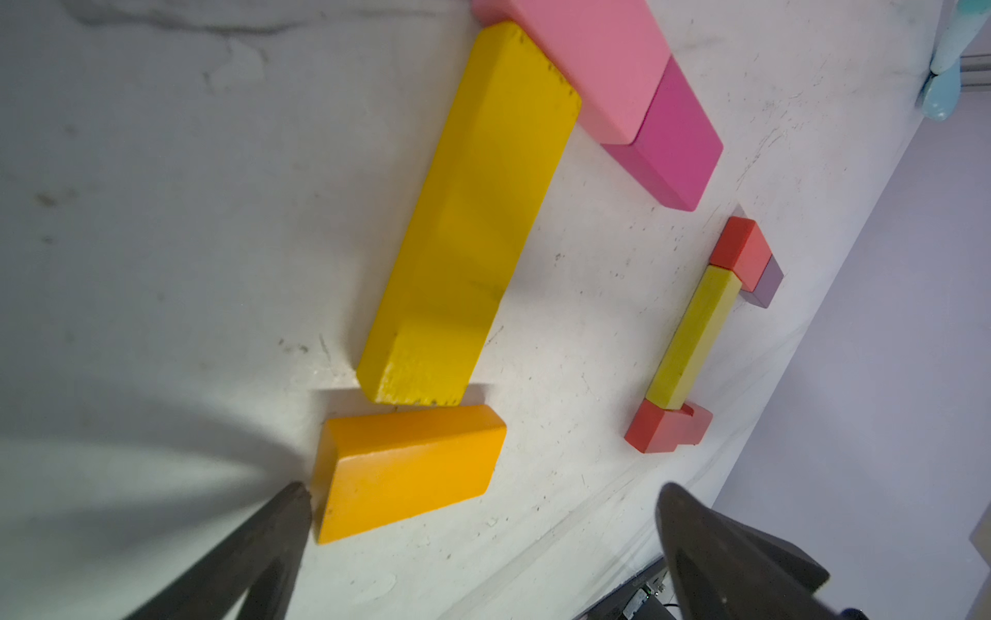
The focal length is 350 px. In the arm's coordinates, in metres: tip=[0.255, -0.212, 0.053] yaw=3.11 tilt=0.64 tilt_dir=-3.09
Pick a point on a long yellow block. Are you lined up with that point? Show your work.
Long yellow block: at (471, 215)
Spot straight below the gripper: (447, 451)
Gap right in the image ≈ 0.010 m
Gap up in the image ≈ 0.069 m
Image right, in the arm's axes = (cos(yaw), sin(yaw)) = (cos(3.11), sin(3.11)) = (-1.000, 0.032)
Image up, in the arm's axes = (-sin(yaw), cos(yaw)) = (-0.032, -1.000)
Move = gap right × image right + gap up × image up = 0.010 × (-1.000, 0.032) + 0.069 × (-0.032, -1.000) = (-0.012, -0.069) m
Target = tip + move = (0.255, -0.212) + (-0.012, -0.069) = (0.243, -0.281) m
Length of the move = √((-0.012)² + (-0.069)²) = 0.070 m
Lined up (within 0.02 m)? 0.070 ≥ 0.02, so no
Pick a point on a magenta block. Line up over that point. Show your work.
Magenta block: at (670, 144)
Spot straight below the gripper: (447, 451)
Gap right in the image ≈ 0.094 m
Gap up in the image ≈ 0.083 m
Image right, in the arm's axes = (cos(yaw), sin(yaw)) = (cos(3.11), sin(3.11)) = (-1.000, 0.032)
Image up, in the arm's axes = (-sin(yaw), cos(yaw)) = (-0.032, -1.000)
Move = gap right × image right + gap up × image up = 0.094 × (-1.000, 0.032) + 0.083 × (-0.032, -1.000) = (-0.097, -0.080) m
Target = tip + move = (0.255, -0.212) + (-0.097, -0.080) = (0.158, -0.292) m
Length of the move = √((-0.097)² + (-0.080)²) = 0.126 m
Lined up already (within 0.02 m)? 0.126 ≥ 0.02, so no
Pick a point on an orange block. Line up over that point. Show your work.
Orange block: at (412, 472)
Spot straight below the gripper: (447, 451)
Gap right in the image ≈ -0.012 m
Gap up in the image ≈ 0.000 m
Image right, in the arm's axes = (cos(yaw), sin(yaw)) = (cos(3.11), sin(3.11)) = (-1.000, 0.032)
Image up, in the arm's axes = (-sin(yaw), cos(yaw)) = (-0.032, -1.000)
Move = gap right × image right + gap up × image up = -0.012 × (-1.000, 0.032) + 0.000 × (-0.032, -1.000) = (0.012, 0.000) m
Target = tip + move = (0.255, -0.212) + (0.012, 0.000) = (0.267, -0.212) m
Length of the move = √(0.012² + 0.000²) = 0.012 m
Lined up already (within 0.02 m)? 0.012 < 0.02, so yes
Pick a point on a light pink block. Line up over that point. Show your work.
Light pink block: at (590, 64)
Spot straight below the gripper: (447, 451)
Gap right in the image ≈ 0.047 m
Gap up in the image ≈ 0.102 m
Image right, in the arm's axes = (cos(yaw), sin(yaw)) = (cos(3.11), sin(3.11)) = (-1.000, 0.032)
Image up, in the arm's axes = (-sin(yaw), cos(yaw)) = (-0.032, -1.000)
Move = gap right × image right + gap up × image up = 0.047 × (-1.000, 0.032) + 0.102 × (-0.032, -1.000) = (-0.050, -0.100) m
Target = tip + move = (0.255, -0.212) + (-0.050, -0.100) = (0.205, -0.312) m
Length of the move = √((-0.050)² + (-0.100)²) = 0.112 m
Lined up already (within 0.02 m)? 0.112 ≥ 0.02, so no
